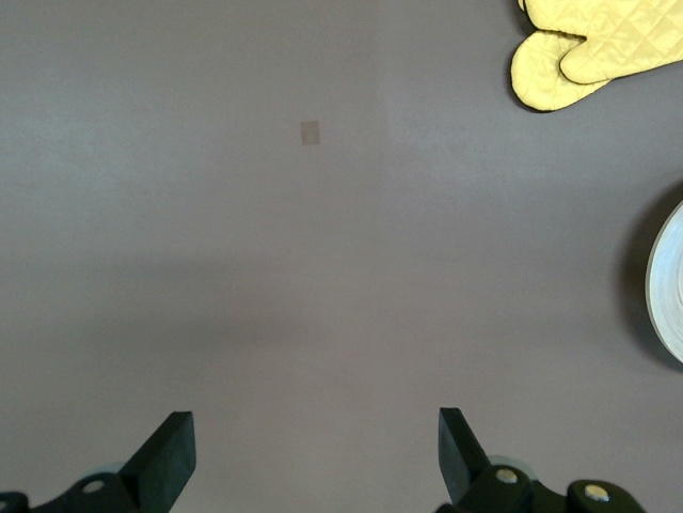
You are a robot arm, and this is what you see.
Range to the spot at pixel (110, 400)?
602 mm
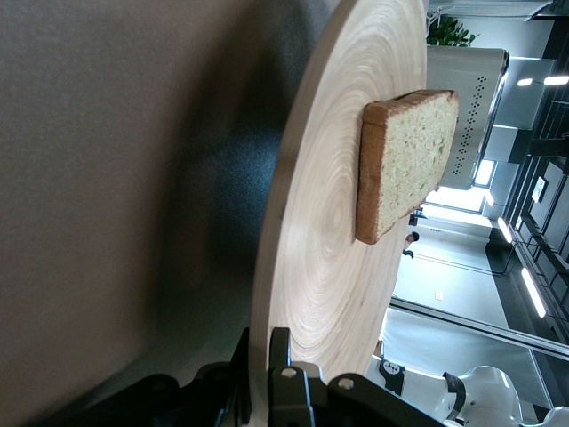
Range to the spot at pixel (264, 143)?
179 mm
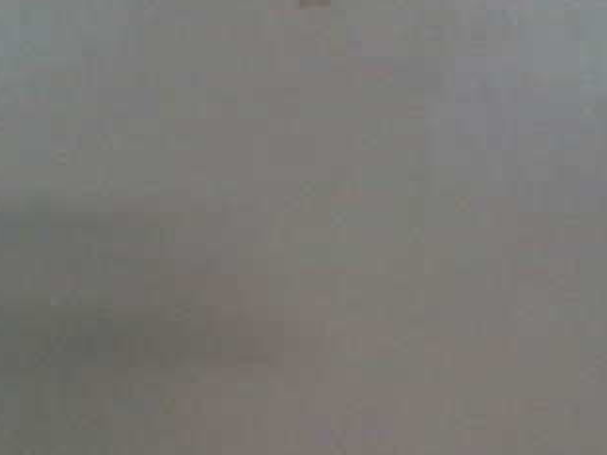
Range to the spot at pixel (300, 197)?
568 mm
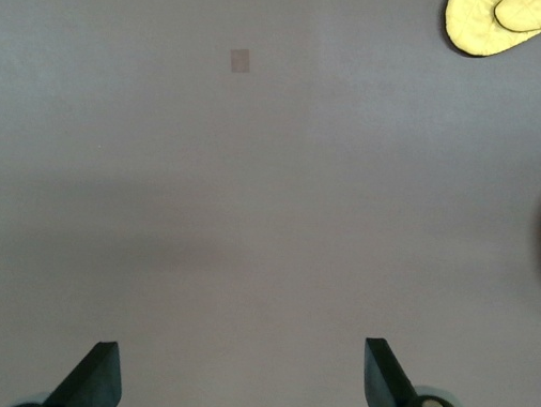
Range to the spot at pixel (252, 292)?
594 mm
